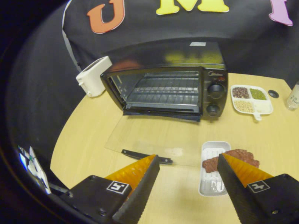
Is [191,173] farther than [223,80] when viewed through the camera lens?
Yes

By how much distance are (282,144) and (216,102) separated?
10.56 inches

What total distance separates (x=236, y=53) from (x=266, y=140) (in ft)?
1.667

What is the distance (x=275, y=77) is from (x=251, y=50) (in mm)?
270

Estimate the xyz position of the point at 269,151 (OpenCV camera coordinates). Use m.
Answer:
(0.315, 0.136, 0.192)

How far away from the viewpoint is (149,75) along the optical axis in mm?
519

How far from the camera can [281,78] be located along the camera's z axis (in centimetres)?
36.9

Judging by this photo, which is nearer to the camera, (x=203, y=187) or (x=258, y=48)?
(x=203, y=187)

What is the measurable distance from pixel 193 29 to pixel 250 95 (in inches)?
17.35

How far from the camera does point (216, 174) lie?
0.211 metres

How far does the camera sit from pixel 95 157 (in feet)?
1.286

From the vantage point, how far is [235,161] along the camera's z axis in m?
0.097

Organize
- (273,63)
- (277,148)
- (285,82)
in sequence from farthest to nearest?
(273,63)
(285,82)
(277,148)

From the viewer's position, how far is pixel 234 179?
0.228 ft

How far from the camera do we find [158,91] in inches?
17.07

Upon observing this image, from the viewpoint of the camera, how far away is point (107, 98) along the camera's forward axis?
596 millimetres

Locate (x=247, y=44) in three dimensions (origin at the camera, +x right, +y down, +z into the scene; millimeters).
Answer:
(442, -398, 356)
